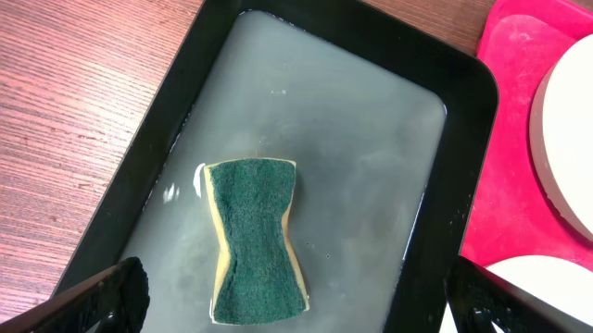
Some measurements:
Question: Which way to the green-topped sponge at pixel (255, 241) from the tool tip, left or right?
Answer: Pretty sure it's left.

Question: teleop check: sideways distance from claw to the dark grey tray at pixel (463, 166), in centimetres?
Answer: 10.8 cm to the right, roughly.

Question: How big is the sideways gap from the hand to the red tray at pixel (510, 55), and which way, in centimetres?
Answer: That's 17.5 cm to the right.

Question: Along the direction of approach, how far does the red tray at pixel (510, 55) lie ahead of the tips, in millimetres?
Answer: Something like 189 mm.

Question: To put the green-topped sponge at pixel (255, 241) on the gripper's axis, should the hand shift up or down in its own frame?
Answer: The gripper should go down.

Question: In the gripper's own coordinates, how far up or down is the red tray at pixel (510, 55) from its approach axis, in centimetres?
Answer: Move the gripper 4.7 cm up.

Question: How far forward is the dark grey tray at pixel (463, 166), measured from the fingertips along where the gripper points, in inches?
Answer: Approx. 4.0 in.

